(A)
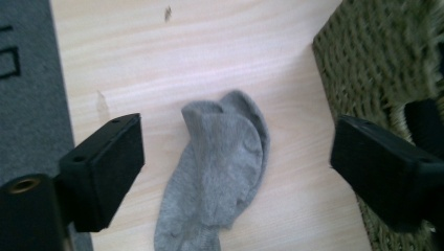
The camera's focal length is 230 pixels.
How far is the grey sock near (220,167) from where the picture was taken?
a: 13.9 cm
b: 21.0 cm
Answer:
b
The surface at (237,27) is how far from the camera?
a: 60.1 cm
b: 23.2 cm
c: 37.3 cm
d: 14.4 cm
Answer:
b
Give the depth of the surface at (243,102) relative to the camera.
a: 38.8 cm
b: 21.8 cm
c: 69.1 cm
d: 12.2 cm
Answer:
b
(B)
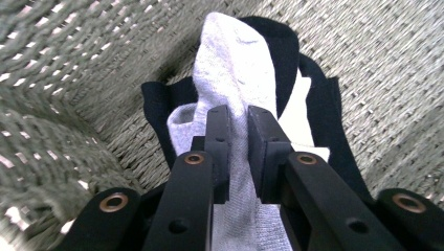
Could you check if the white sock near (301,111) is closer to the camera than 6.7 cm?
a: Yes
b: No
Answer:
b
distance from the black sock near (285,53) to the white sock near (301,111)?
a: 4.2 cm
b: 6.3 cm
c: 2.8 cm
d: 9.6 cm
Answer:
a
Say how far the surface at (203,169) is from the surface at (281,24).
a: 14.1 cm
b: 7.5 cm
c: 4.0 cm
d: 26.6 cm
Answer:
a
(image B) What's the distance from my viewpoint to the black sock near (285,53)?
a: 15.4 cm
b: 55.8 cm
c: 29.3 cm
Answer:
a
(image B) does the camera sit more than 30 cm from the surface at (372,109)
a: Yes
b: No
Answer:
b
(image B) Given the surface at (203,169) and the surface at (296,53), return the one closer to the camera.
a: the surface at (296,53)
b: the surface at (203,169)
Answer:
b
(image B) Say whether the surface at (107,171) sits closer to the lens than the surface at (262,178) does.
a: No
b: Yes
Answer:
a
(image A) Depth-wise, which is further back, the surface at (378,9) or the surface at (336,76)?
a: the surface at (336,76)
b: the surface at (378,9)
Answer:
a
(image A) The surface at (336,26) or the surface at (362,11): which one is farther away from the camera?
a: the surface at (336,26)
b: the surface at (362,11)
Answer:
a
